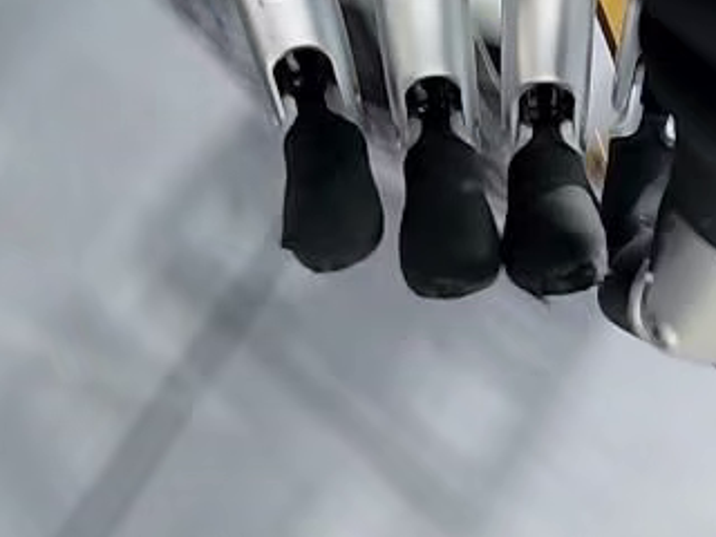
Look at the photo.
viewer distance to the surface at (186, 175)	394 mm
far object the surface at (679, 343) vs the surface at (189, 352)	the surface at (189, 352)
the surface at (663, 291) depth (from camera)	92 mm
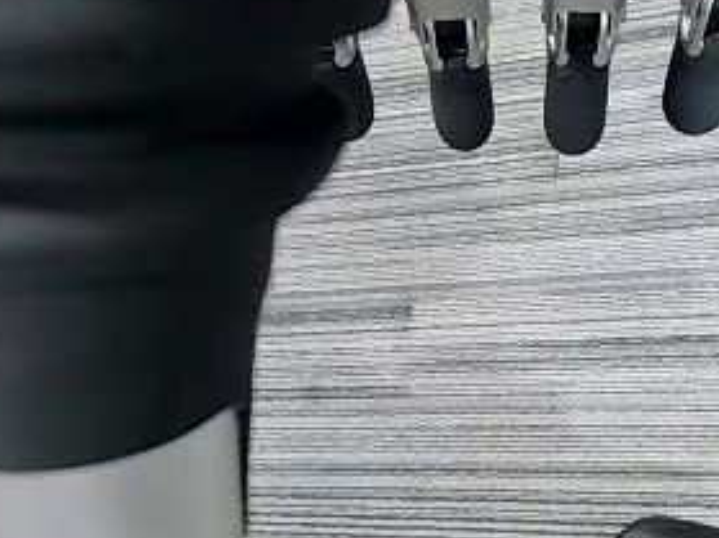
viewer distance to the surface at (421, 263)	717 mm
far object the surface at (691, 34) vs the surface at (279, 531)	the surface at (279, 531)
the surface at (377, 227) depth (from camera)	746 mm
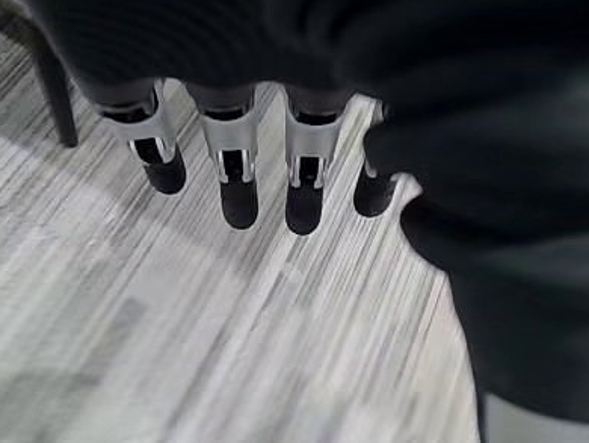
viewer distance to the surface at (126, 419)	480 mm
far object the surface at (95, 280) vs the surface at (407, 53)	the surface at (95, 280)
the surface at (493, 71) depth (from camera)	53 mm
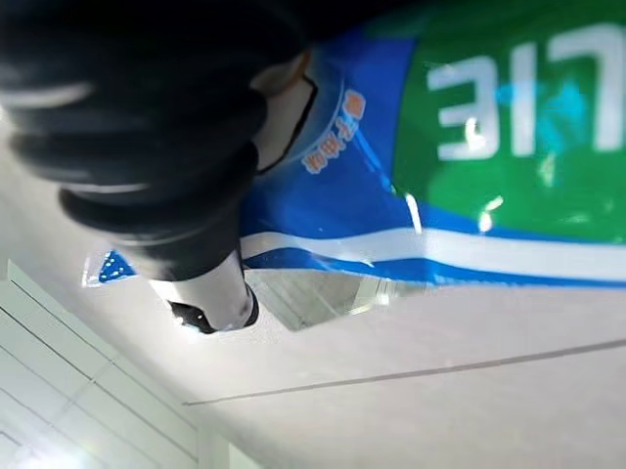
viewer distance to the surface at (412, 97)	85 mm
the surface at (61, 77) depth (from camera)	54 mm
